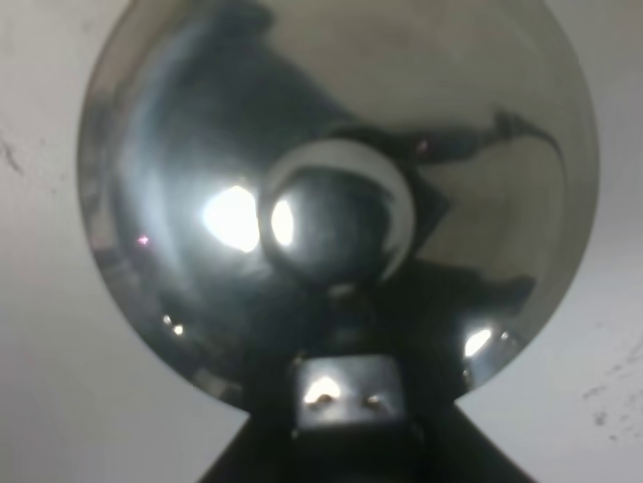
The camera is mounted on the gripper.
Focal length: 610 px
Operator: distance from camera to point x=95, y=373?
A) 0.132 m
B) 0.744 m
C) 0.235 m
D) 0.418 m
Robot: C
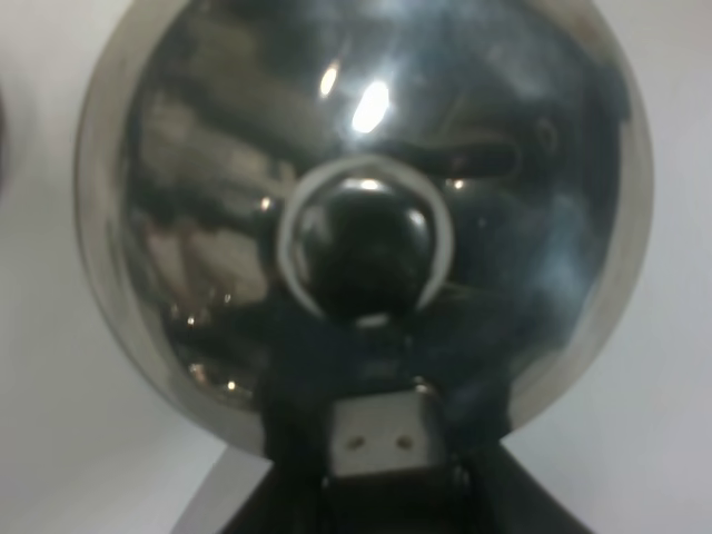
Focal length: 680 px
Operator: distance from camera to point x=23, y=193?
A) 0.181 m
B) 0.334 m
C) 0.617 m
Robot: A
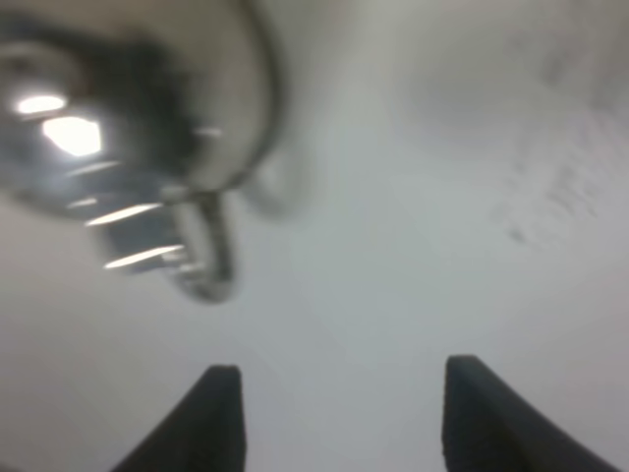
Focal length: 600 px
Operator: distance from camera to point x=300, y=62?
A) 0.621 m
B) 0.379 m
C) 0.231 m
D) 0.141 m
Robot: C
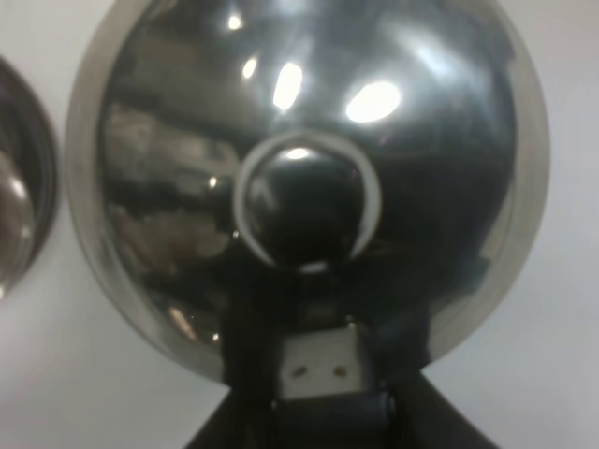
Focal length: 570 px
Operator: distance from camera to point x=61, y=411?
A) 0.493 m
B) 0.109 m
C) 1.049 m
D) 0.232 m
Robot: D
